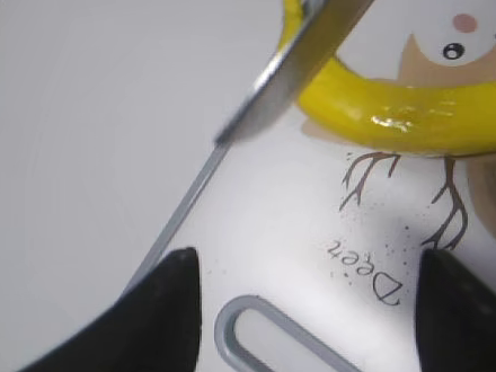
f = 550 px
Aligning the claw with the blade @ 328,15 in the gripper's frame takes 14 millimetres right and 29 millimetres up.
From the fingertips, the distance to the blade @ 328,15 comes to 229 millimetres.
